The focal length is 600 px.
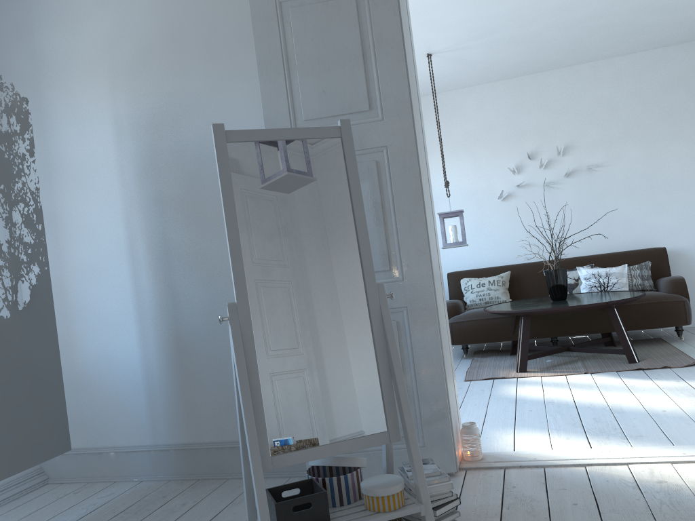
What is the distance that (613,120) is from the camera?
20.2 ft

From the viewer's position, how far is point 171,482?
307 centimetres

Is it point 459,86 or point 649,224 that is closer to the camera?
point 649,224

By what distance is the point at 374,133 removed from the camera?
2.67 meters

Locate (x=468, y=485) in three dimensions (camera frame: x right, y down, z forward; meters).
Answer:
(0.51, 0.90, 2.53)

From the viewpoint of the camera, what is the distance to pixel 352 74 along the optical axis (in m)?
2.68

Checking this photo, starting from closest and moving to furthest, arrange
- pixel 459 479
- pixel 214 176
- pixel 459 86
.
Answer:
pixel 459 479
pixel 214 176
pixel 459 86

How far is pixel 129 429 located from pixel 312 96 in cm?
198

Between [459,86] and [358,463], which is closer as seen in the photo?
[358,463]

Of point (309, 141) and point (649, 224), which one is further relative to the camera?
point (649, 224)

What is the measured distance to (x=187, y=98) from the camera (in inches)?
120

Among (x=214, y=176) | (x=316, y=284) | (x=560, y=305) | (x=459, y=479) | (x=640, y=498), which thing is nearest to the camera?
(x=316, y=284)

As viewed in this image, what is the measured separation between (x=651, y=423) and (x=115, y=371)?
2.80 metres

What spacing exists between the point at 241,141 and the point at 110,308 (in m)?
1.63

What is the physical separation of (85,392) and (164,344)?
57 centimetres

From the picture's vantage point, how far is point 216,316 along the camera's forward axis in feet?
10.0

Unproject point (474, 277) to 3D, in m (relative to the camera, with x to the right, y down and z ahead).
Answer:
(1.34, 0.07, 6.34)

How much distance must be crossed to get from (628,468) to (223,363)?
1.90 m

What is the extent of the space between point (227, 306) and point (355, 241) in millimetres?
497

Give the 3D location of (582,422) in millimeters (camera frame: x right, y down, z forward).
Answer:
(1262, 809, 3230)

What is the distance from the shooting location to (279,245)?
201 cm

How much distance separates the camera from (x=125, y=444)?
3221 millimetres

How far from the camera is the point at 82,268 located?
3265 millimetres
